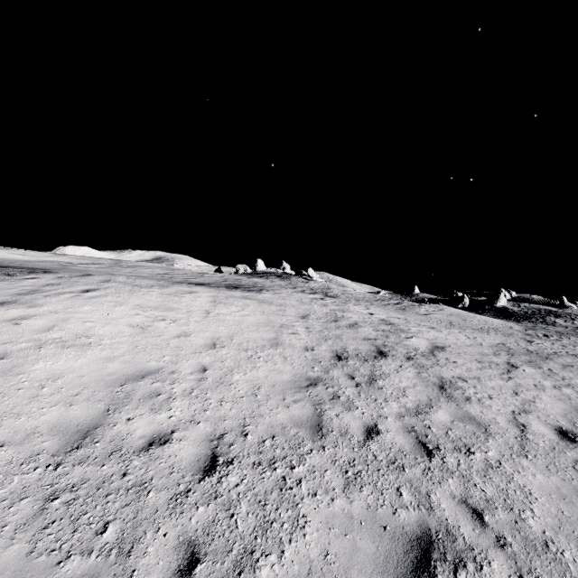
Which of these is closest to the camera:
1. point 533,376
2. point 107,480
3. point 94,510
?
point 94,510

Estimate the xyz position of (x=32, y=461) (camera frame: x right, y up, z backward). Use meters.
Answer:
(-3.66, -2.47, -4.12)

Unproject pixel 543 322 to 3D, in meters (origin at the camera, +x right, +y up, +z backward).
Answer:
(34.86, -4.64, -39.62)

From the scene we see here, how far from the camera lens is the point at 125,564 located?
10.3 feet

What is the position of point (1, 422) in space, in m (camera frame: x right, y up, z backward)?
(-4.59, -2.13, -4.61)

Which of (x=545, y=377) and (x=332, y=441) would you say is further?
(x=545, y=377)

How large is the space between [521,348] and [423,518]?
16155mm

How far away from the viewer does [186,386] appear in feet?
21.0

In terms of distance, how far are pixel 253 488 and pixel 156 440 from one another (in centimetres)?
186

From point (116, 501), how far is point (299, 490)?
8.17 feet

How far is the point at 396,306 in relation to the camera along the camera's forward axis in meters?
29.3

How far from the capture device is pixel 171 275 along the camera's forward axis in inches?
1039

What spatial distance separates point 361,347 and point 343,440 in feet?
19.5

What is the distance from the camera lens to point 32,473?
156 inches

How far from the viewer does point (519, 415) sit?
7.62 meters

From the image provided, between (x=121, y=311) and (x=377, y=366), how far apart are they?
8.54 m

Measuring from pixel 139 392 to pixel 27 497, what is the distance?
92.1 inches

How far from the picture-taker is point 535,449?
20.5 feet

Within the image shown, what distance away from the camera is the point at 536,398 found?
29.1 ft

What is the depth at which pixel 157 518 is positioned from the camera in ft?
11.9

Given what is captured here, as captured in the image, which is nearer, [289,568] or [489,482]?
[289,568]

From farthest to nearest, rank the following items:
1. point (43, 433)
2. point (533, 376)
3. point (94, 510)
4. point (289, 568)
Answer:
point (533, 376), point (43, 433), point (94, 510), point (289, 568)

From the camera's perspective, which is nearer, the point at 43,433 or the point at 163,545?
the point at 163,545
